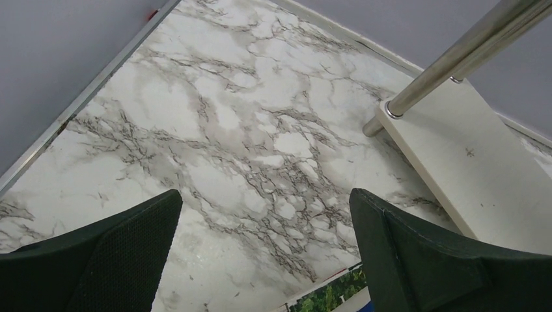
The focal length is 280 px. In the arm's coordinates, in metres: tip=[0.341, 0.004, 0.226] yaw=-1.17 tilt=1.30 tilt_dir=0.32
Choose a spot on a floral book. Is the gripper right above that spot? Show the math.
Floral book: at (340, 295)
Where the gripper would land: (224, 244)
Offset right in the picture: about 0.079 m
Offset up in the picture: about -0.053 m
Picture right, in the arm's axes = (cos(yaw), sin(yaw)) = (cos(-1.17), sin(-1.17)) = (0.390, -0.921)
Picture up, in the arm's axes = (-sin(yaw), cos(yaw)) = (0.921, 0.390)
Move = offset right * picture right + offset up * picture up = 0.079 * (0.390, -0.921) + (-0.053) * (0.921, 0.390) = (-0.018, -0.093) m
Target = tip + move = (0.341, 0.004) + (-0.018, -0.093) = (0.323, -0.089) m
Distance to move = sqrt((-0.018)^2 + (-0.093)^2) = 0.095 m
Lined up (within 0.02 m)? 0.095 >= 0.02, so no
